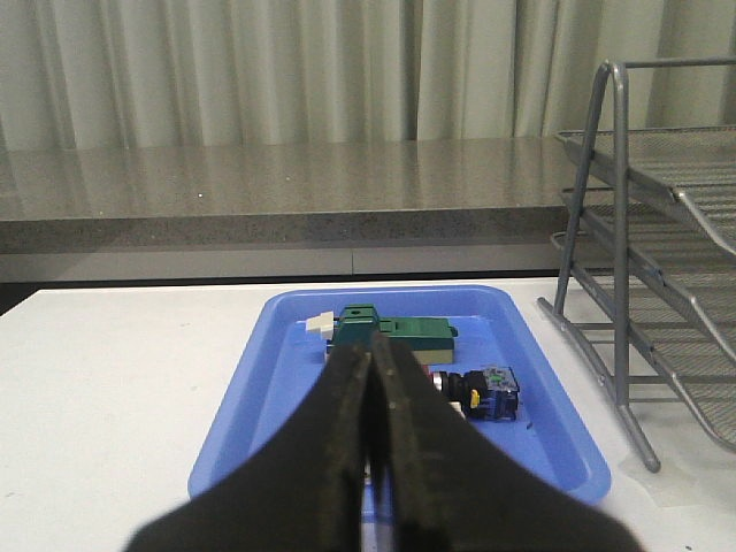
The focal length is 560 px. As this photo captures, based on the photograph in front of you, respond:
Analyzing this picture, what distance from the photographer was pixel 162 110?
127.2 centimetres

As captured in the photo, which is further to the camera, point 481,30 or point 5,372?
point 481,30

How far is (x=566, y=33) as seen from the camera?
115.2 centimetres

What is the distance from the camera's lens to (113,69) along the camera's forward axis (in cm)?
126.0

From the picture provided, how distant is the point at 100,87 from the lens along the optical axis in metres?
1.263

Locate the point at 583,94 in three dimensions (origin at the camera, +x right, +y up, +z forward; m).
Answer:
(0.468, 0.339, 1.237)

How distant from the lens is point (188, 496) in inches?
15.16

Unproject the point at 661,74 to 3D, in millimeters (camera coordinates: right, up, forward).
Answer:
(625, 376, 1214)

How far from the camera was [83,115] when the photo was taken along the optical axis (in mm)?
1250

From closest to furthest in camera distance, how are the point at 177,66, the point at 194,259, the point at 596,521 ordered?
the point at 596,521
the point at 194,259
the point at 177,66

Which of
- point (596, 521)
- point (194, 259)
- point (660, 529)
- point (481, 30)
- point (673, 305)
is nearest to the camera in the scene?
point (596, 521)

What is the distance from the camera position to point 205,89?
122.4 cm

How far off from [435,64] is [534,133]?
0.854ft

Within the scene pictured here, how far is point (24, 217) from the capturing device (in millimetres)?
730

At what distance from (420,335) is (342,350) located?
0.416m

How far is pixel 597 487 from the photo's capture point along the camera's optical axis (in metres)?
0.339

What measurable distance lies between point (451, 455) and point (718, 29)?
137.9 cm

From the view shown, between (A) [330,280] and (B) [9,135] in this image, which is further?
(B) [9,135]

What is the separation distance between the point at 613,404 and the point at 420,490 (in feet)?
1.405

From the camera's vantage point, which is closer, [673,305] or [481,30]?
[673,305]

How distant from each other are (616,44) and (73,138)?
3.947ft

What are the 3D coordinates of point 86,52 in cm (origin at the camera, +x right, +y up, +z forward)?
(-60.8, 42.7, 122.6)

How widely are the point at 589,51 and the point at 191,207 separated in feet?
3.007
